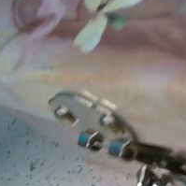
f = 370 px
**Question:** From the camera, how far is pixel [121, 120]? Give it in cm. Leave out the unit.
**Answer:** 7.2

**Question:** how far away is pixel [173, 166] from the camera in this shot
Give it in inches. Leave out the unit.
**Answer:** 3.1

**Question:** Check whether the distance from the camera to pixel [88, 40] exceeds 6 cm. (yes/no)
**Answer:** yes

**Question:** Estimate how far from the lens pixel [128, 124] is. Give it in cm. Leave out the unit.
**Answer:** 7.2

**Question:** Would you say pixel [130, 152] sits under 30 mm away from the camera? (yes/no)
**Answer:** no

